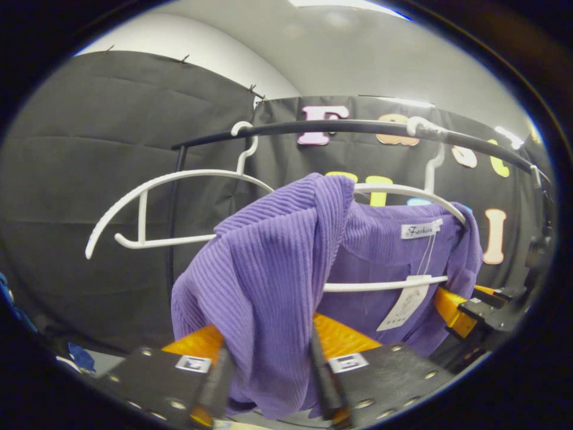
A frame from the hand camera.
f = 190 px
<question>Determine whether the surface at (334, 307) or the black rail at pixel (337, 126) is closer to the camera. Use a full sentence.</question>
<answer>From the camera's viewpoint, the closer of the surface at (334, 307) and the black rail at pixel (337, 126) is the surface at (334, 307).</answer>
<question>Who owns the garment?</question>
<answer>Can't tell from the photo.</answer>
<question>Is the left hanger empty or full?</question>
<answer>Empty</answer>
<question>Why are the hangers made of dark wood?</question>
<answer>They aren't dark wood; the hangers are white.</answer>
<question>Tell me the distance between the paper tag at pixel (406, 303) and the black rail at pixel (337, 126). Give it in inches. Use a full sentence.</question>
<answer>From the paper tag at pixel (406, 303) to the black rail at pixel (337, 126) it is 9.8 inches.</answer>
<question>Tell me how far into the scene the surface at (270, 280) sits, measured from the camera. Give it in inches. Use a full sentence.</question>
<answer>In this image, the depth of the surface at (270, 280) is roughly 3.7 inches.</answer>
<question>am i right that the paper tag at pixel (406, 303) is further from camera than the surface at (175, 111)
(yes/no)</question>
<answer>No</answer>
